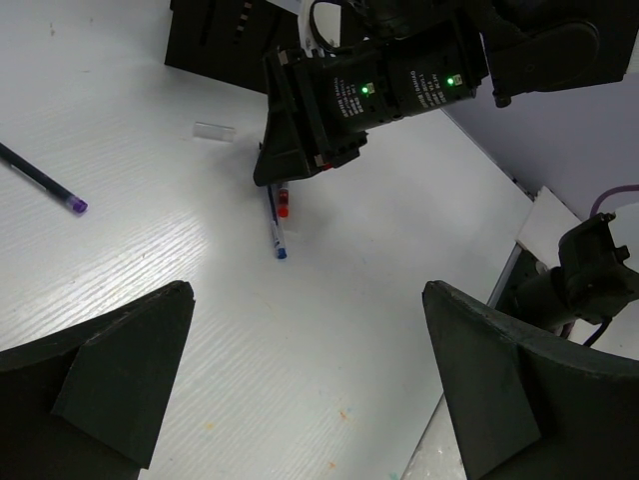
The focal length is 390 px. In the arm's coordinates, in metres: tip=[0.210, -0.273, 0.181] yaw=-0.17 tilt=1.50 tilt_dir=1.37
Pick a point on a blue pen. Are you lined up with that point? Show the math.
Blue pen: pixel (276, 227)
Going straight down, the gripper lands at: (211, 392)
Gap right in the picture ≈ 0.035 m
Gap up in the picture ≈ 0.151 m
Picture right, in the arm's axes = (cos(yaw), sin(yaw)) = (cos(-0.17), sin(-0.17)) = (0.986, -0.169)
Picture up, in the arm's axes = (-sin(yaw), cos(yaw)) = (0.169, 0.986)
Move = gap right * picture right + gap up * picture up = 0.035 * (0.986, -0.169) + 0.151 * (0.169, 0.986) = (0.060, 0.143) m
Target = tip + move = (0.210, -0.273) + (0.060, 0.143) = (0.270, -0.130) m
Length of the move = sqrt(0.060^2 + 0.143^2) = 0.155 m
Lined up (within 0.02 m)? 0.155 >= 0.02, so no
